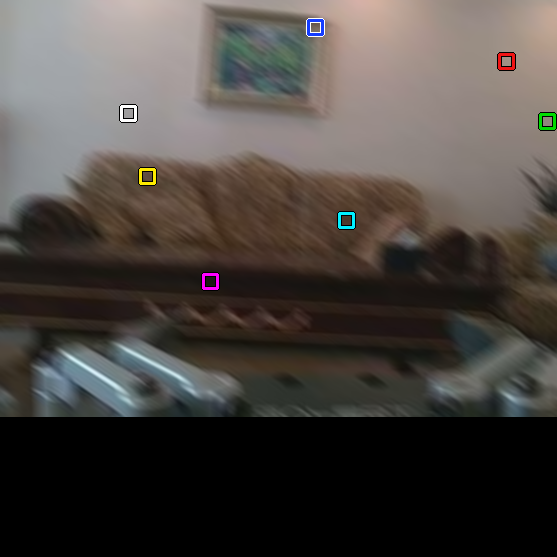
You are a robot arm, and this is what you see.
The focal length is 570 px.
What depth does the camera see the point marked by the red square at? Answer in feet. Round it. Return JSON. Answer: {"value_ft": 13}
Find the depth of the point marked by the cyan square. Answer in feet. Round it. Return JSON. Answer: {"value_ft": 11}
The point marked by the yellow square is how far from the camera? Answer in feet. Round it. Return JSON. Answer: {"value_ft": 11}
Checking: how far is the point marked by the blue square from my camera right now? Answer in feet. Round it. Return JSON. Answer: {"value_ft": 12}
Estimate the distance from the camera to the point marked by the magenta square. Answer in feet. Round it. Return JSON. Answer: {"value_ft": 5}
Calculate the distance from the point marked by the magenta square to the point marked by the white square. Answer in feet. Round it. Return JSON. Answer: {"value_ft": 8}
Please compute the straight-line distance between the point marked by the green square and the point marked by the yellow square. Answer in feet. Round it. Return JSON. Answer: {"value_ft": 9}
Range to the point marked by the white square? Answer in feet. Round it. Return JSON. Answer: {"value_ft": 12}
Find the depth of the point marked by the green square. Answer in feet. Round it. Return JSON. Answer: {"value_ft": 13}
